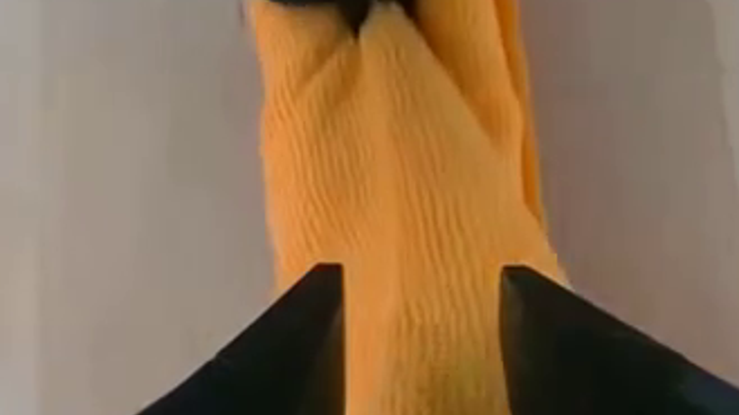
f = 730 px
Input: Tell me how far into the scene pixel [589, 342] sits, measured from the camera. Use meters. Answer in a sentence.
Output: The distance from the camera to pixel [589, 342] is 0.082 meters.
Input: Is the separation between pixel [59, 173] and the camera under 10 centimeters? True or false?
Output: False
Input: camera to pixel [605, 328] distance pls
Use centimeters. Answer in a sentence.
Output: In this image, the depth of pixel [605, 328] is roughly 8.6 centimeters.
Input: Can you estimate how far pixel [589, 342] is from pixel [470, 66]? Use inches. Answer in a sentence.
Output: The estimated distance from pixel [589, 342] to pixel [470, 66] is 3.8 inches.
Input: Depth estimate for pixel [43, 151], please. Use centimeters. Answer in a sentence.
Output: In camera coordinates, pixel [43, 151] has a depth of 21.5 centimeters.
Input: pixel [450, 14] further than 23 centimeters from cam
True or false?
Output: False
